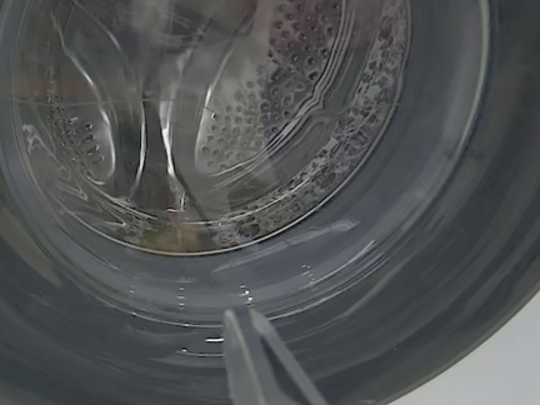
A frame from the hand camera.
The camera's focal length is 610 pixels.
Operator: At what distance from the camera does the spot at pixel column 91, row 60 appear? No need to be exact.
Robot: approximately 0.39 m
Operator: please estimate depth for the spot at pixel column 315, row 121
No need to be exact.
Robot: approximately 0.47 m
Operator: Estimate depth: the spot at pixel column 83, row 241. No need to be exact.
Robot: approximately 0.41 m
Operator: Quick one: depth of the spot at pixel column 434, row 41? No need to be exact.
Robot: approximately 0.44 m
